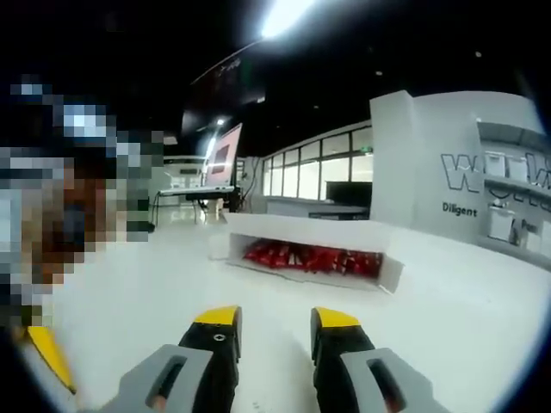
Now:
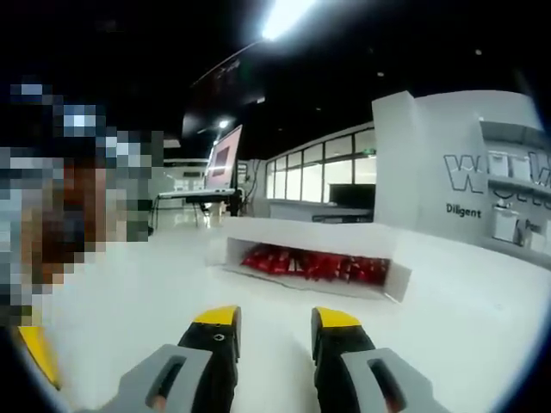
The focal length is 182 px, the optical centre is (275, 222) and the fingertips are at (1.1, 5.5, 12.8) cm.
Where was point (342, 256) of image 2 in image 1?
[339, 250]
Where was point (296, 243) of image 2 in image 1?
[296, 238]
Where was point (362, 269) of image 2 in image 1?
[357, 263]
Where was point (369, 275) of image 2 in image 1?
[364, 268]
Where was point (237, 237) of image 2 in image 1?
[240, 233]
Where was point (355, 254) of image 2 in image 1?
[351, 248]
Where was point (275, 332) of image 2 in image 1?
[274, 329]
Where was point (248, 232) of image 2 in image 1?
[249, 228]
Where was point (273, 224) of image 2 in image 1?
[272, 220]
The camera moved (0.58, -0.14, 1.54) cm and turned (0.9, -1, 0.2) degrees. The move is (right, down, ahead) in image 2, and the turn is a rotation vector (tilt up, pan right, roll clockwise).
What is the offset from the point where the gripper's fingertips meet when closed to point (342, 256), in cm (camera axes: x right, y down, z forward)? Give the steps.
Match in image 1: (339, 250)
Lens distortion: small
Without the rotation = (339, 250) rotated by (-0.9, 1, -0.2) degrees = (343, 253)
Parallax in y = 253 - 256 = -3 px, too small to triangulate
Depth ≈ 24.0 cm
Right of the camera ≈ 9.4 cm
Down from the camera ≈ 4.8 cm
Offset = (right, down, depth) - fingertips = (9.4, 4.8, 24.0) - (1.1, 5.5, 12.8) = (8.3, -0.7, 11.2) cm
Between the fingers? no
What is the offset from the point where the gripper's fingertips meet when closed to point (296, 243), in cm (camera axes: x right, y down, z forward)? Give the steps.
Match in image 1: (296, 238)
Lens distortion: small
Without the rotation = (296, 238) rotated by (-0.9, 1, -0.2) degrees = (299, 241)
Parallax in x = 299 - 296 = 3 px, too small to triangulate
Depth ≈ 23.6 cm
Right of the camera ≈ 2.8 cm
Down from the camera ≈ 2.9 cm
Offset = (right, down, depth) - fingertips = (2.8, 2.9, 23.6) - (1.1, 5.5, 12.8) = (1.7, -2.6, 10.8) cm
Between the fingers? no
